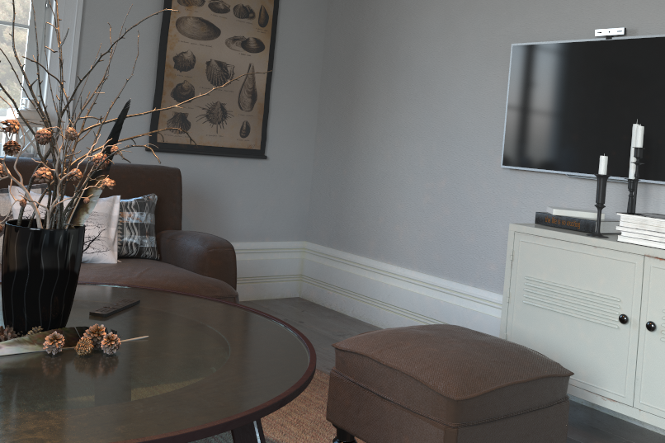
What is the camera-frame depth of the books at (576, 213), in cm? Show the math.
Opposite edges: (546, 209), (605, 215)
Real size parallel to the image plane ≈ 24.3 cm
Size in the image = √((605 - 546)² + (215 - 209)²) = 59 px
Focal length ≈ 730 px
Distance from the camera = focal length · real size / size in the image = 730 · 24.3 / 59 = 300.7 cm
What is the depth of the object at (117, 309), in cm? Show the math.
Opposite edges: (90, 317), (138, 299)
Real size parallel to the image plane ≈ 14.5 cm
Size in the image = √((138 - 90)² + (317 - 299)²) = 51 px
Distance from the camera = focal length · real size / size in the image = 730 · 14.5 / 51 = 207.5 cm
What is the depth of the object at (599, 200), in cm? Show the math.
Opposite edges: (605, 154), (595, 235)
Real size parallel to the image plane ≈ 30.2 cm
Size in the image = √((605 - 595)² + (235 - 154)²) = 82 px
Distance from the camera = focal length · real size / size in the image = 730 · 30.2 / 82 = 268.9 cm
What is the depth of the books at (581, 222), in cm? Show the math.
Opposite edges: (535, 218), (615, 230)
Real size parallel to the image plane ≈ 32.8 cm
Size in the image = √((615 - 535)² + (230 - 218)²) = 81 px
Distance from the camera = focal length · real size / size in the image = 730 · 32.8 / 81 = 295.6 cm
